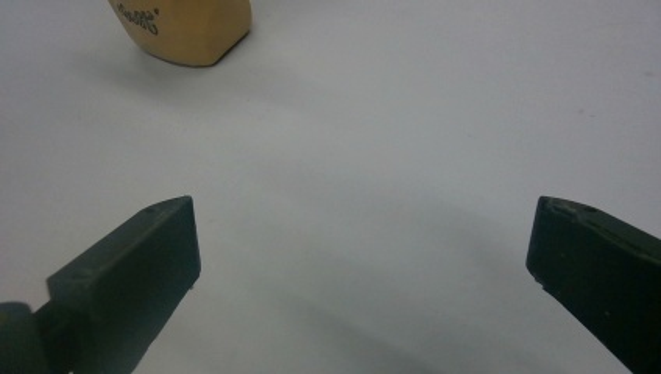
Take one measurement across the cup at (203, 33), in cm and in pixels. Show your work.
Real size ~ 7.2 cm
Opposite edges: (128, 33), (247, 33)
Size in pixels = 247 - 128 = 119 px
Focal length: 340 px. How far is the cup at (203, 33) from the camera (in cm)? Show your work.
Depth = focal length * real size / size in pixels = 340 * 7.2 / 119 = 20.6 cm
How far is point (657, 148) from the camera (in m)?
0.16
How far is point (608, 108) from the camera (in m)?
0.17
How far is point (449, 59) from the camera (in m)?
0.20
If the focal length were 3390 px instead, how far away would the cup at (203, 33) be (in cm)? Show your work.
Depth = focal length * real size / size in pixels = 3390 * 7.2 / 119 = 205.1 cm
